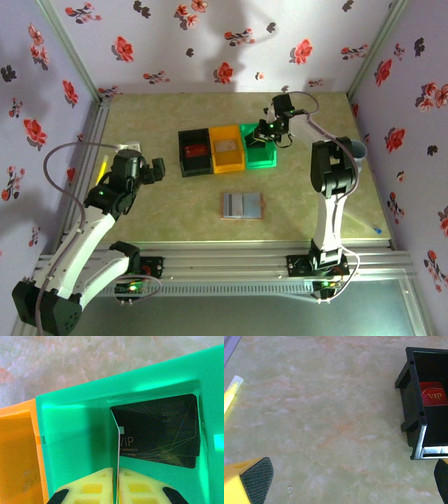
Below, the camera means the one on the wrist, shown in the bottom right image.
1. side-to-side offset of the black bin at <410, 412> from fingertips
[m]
0.093 to the right
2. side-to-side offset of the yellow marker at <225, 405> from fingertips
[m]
0.224 to the left
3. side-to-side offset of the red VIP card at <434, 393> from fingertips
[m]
0.161 to the right
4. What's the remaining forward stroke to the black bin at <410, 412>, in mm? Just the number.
172
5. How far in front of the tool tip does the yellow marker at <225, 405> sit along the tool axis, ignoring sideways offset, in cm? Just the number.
17.8
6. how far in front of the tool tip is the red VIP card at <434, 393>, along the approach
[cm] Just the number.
24.0
